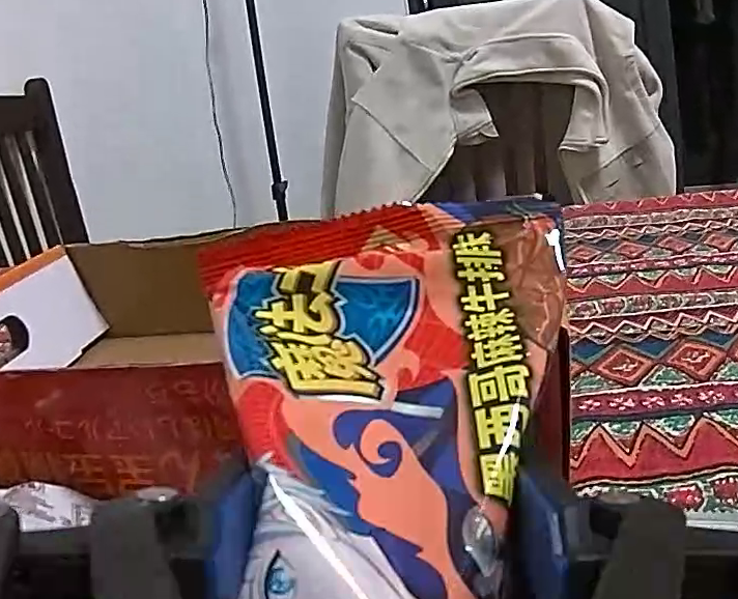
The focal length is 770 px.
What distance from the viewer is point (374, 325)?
13.4 centimetres

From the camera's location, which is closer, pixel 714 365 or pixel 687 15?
pixel 714 365

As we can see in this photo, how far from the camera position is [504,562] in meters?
0.118

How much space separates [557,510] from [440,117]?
3.814ft

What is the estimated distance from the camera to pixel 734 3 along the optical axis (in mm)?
2846

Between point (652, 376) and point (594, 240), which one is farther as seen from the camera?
point (594, 240)

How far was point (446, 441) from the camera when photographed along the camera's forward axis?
12.5 cm

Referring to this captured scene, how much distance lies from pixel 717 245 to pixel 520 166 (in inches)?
28.88

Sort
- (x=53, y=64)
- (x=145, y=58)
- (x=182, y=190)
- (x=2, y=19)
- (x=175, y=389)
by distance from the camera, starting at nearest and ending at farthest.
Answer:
(x=175, y=389) → (x=2, y=19) → (x=53, y=64) → (x=145, y=58) → (x=182, y=190)

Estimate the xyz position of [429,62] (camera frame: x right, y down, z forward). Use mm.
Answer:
(97, -381, 1201)

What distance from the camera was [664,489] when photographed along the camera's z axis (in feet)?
0.866

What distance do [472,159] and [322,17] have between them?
2.763ft

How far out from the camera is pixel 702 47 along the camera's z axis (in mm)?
2955

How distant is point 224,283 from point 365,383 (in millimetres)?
33

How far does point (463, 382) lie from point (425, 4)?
78.50 inches

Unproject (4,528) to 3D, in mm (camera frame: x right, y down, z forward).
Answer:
(-44, 28, 84)

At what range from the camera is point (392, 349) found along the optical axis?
0.433 feet

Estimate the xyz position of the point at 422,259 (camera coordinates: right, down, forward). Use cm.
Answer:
(1.0, -0.7, 13.9)

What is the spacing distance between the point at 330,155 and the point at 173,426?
42.26 inches

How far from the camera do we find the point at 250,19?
6.014 ft

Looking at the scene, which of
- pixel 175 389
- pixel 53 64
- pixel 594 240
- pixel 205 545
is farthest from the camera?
pixel 53 64

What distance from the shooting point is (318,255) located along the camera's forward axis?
141 millimetres

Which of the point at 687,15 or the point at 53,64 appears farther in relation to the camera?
the point at 687,15
